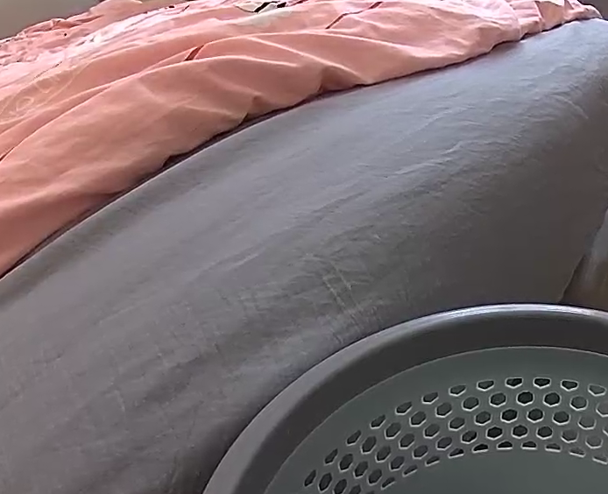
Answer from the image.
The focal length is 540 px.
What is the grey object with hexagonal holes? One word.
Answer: Basket
What depth does the camera see the grey perforated trash basket seen at (476, 344) at in mm?
Answer: 237
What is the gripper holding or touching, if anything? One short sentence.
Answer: No gripper is visible, and nothing in view is seen being held.
Find the distance between pixel (10, 99) and the camera. Use mm.
Answer: 496
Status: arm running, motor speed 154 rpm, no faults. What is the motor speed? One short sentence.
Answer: The motor speed is 154 rpm.
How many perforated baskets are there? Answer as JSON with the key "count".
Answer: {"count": 1}
